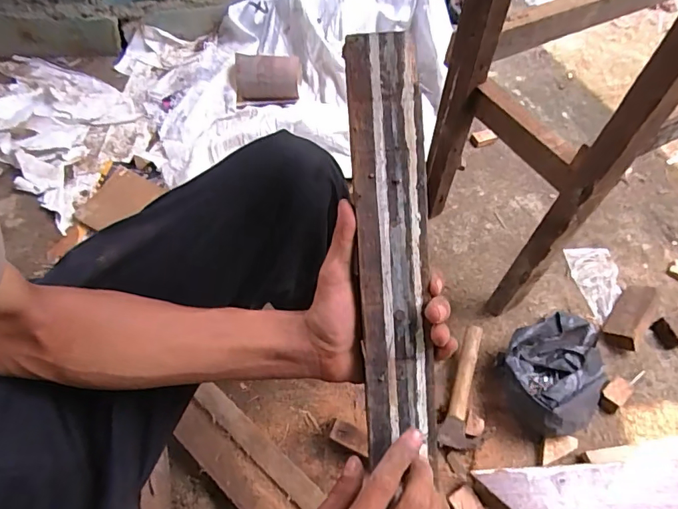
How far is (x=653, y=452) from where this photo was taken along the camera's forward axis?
0.785m

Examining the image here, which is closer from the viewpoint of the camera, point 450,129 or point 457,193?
point 450,129

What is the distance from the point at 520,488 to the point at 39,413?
2.224ft

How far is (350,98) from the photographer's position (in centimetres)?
36.4

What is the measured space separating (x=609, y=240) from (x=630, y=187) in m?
0.209

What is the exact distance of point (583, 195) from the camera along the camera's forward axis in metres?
0.660

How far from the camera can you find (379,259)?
36.9 cm

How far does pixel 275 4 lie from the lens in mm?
1359

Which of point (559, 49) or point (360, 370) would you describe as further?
point (559, 49)

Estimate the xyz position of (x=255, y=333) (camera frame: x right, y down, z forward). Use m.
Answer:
(-0.070, 0.066, 0.394)

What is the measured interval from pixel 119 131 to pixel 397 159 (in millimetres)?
1114

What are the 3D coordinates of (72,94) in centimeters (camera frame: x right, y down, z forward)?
(-74.3, -44.7, 129.9)

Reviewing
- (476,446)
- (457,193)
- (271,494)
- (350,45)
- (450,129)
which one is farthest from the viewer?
(457,193)

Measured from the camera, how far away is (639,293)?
953mm

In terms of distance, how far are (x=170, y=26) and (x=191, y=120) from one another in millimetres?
368

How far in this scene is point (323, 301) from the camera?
37.1 cm

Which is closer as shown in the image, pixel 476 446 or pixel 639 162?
pixel 476 446

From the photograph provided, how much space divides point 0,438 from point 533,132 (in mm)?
765

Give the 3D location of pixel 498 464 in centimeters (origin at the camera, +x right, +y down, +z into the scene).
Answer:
(26.6, 35.1, 79.5)

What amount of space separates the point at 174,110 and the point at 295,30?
399 millimetres

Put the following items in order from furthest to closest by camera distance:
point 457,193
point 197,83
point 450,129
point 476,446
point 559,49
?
point 559,49
point 197,83
point 457,193
point 450,129
point 476,446

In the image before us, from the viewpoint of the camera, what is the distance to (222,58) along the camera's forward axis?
1.279 meters

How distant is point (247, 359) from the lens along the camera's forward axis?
0.390 metres
